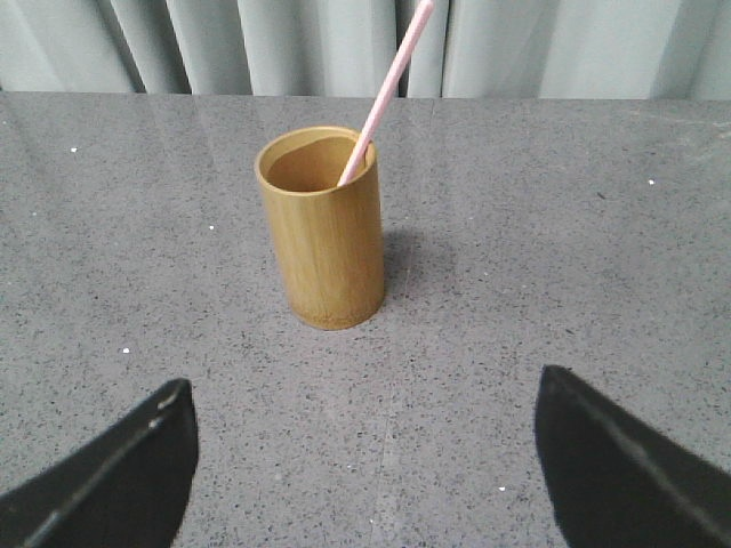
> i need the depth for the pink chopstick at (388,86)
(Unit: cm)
Depth: 35 centimeters.
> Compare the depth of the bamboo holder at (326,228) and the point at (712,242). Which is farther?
Farther: the point at (712,242)
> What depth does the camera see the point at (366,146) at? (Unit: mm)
Close to 372 millimeters.
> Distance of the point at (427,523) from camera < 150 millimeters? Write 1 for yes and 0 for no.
0
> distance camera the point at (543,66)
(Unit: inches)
Roughly 27 inches from the viewpoint.
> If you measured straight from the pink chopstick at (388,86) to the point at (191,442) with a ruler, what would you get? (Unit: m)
Estimated: 0.28 meters.
